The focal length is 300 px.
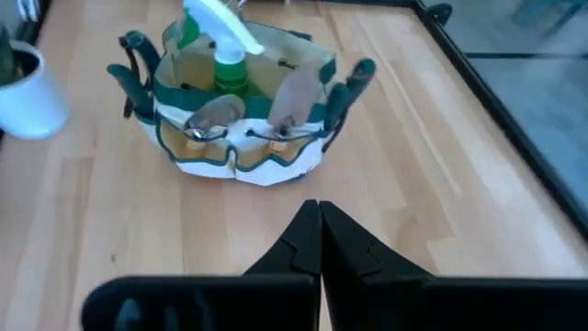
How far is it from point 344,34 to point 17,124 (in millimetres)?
520

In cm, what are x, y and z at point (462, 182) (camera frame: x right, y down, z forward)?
(24.7, 2.7, 43.1)

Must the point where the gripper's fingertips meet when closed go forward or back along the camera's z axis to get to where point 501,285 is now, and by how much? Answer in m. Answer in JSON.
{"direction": "back", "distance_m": 0.074}

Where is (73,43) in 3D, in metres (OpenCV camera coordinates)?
(-0.322, -0.176, 0.435)

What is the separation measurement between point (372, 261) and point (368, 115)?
42.8 cm

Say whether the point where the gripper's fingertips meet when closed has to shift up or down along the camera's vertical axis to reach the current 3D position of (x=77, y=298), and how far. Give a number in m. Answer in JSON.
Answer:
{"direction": "down", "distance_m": 0.103}

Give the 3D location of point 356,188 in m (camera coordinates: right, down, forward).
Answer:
(0.084, 0.032, 0.391)

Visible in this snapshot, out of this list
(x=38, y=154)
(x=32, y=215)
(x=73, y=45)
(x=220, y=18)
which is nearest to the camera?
(x=220, y=18)

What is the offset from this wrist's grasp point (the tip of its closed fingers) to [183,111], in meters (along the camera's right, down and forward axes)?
(-0.101, -0.061, 0.137)

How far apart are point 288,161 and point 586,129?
2.739 metres

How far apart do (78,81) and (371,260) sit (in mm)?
472

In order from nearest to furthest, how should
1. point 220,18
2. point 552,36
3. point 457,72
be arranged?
1. point 220,18
2. point 457,72
3. point 552,36

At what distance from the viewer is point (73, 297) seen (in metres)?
0.267

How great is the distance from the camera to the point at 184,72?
278 millimetres

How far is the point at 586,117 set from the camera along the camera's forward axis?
2147mm

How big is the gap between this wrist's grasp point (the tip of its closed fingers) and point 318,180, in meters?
0.277

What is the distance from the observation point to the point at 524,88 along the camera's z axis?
219.9cm

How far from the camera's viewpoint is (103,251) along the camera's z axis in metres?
0.292

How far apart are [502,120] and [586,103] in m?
2.571

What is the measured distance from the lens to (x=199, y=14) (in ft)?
0.798

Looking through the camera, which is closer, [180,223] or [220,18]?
[220,18]

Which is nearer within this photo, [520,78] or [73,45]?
[73,45]

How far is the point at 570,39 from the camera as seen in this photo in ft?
9.068

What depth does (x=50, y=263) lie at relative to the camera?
10.94 inches

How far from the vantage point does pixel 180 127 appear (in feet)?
0.852

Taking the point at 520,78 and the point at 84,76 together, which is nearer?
the point at 84,76

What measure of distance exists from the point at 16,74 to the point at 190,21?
0.197 meters
